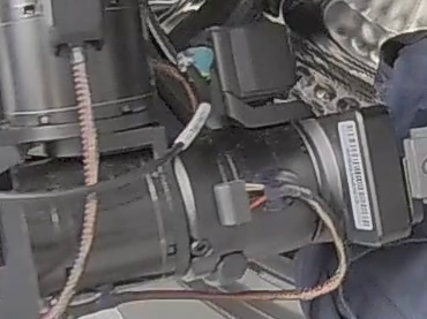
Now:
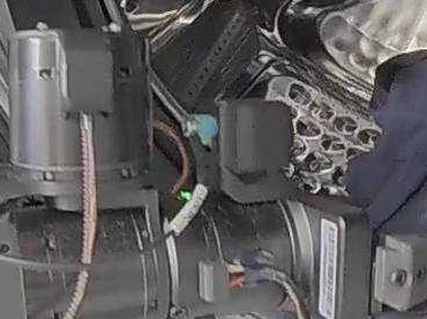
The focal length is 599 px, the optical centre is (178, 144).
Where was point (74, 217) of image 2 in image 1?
moved
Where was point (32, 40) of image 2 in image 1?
moved
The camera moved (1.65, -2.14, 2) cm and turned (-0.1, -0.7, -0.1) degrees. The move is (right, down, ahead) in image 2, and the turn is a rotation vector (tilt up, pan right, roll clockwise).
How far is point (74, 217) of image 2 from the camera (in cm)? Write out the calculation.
In image 1: it moved, so can't triangulate
Estimated depth: about 21.4 cm
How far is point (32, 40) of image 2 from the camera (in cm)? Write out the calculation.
In image 1: it moved, so can't triangulate
Estimated depth: about 19.8 cm
